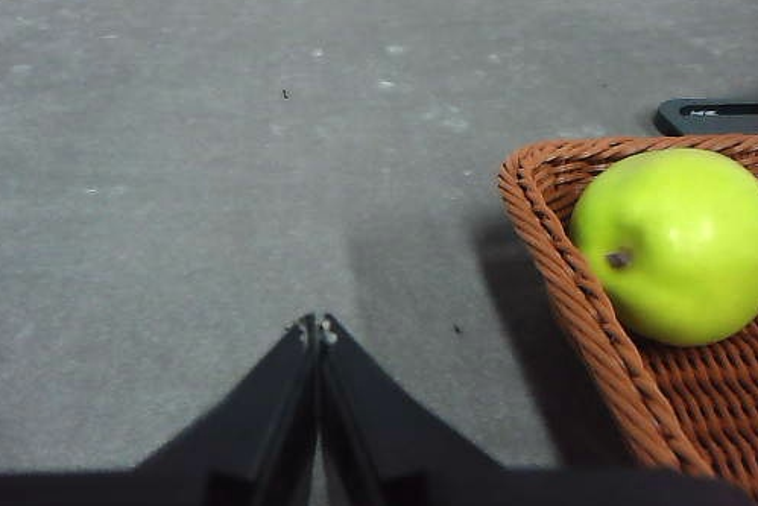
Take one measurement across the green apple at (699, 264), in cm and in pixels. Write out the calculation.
Physical size ≈ 7.1 cm
Edges: (634, 155), (738, 330)
Apparent size = √((738 − 634)² + (330 − 155)²) = 204 px
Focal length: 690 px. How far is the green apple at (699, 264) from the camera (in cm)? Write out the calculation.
Distance from the camera = focal length × physical size ÷ apparent size = 690 × 7.1 ÷ 204 = 24.0 cm
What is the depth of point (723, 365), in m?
0.261
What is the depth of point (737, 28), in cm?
60.8
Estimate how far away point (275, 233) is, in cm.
36.0
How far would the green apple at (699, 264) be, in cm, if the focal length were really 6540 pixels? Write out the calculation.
Distance from the camera = focal length × physical size ÷ apparent size = 6540 × 7.1 ÷ 204 = 227.6 cm
